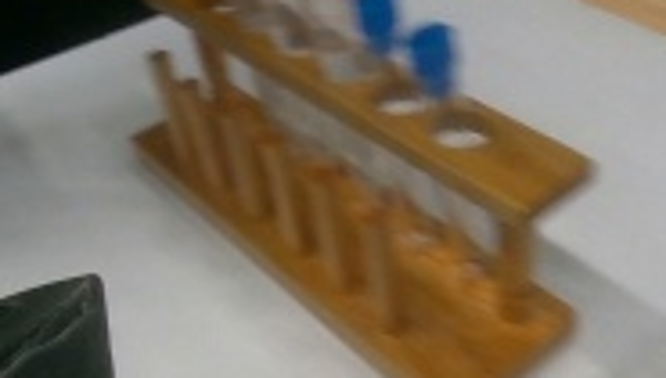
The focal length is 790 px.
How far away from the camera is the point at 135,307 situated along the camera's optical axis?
34.3 centimetres

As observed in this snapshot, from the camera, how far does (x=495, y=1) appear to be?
1.710 feet

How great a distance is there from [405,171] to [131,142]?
173 millimetres

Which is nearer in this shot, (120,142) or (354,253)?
(354,253)

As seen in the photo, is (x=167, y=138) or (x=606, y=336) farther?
(x=167, y=138)

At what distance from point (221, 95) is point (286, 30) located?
11.0 centimetres

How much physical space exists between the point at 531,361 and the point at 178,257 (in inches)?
6.67

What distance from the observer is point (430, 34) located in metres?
0.24

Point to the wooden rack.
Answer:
[372,210]

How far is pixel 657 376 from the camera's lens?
0.639 ft

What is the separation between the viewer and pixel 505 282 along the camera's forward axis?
27.6cm

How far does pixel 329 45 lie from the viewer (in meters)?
0.30

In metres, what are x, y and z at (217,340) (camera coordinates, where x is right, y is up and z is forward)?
(-0.046, -0.062, 0.321)

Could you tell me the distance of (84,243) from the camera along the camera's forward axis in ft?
1.25

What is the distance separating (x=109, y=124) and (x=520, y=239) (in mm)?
280

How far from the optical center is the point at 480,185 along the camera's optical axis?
0.24 metres

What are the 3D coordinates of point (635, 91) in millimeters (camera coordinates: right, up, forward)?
(167, 54, 424)

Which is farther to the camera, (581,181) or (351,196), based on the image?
(351,196)
